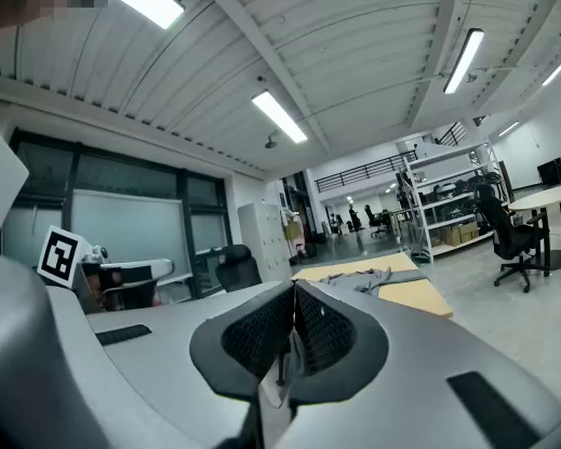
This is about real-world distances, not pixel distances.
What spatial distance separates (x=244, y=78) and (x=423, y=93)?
269.2cm

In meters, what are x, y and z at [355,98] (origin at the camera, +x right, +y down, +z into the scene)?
(1.108, -1.875, 1.875)

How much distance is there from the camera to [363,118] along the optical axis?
2.399 m

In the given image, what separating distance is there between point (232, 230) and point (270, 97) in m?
2.521

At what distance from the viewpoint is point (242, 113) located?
195.5 cm

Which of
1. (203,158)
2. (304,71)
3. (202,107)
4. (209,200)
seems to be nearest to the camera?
(304,71)

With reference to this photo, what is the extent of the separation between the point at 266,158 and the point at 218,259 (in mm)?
2367

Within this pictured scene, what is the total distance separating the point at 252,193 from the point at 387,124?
134.97 inches

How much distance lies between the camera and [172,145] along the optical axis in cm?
205.2

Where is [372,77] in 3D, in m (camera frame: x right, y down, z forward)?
(1.200, -1.930, 1.445)

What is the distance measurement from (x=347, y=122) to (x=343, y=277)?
109.86 inches

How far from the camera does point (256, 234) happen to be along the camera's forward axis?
298.2 cm

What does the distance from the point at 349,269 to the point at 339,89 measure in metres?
2.264

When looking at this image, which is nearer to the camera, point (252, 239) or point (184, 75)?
point (184, 75)

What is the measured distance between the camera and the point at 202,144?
2.501m

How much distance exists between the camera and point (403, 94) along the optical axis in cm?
171.3

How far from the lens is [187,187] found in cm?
264.6

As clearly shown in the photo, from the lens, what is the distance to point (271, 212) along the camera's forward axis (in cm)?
347.0

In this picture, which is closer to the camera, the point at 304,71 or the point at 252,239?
the point at 304,71

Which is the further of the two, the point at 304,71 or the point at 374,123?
the point at 374,123

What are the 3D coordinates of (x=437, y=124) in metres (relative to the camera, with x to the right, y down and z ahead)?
(3.485, -2.125, 2.268)

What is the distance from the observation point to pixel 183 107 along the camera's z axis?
160.2cm

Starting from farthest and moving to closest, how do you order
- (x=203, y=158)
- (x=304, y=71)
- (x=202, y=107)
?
(x=203, y=158) → (x=202, y=107) → (x=304, y=71)
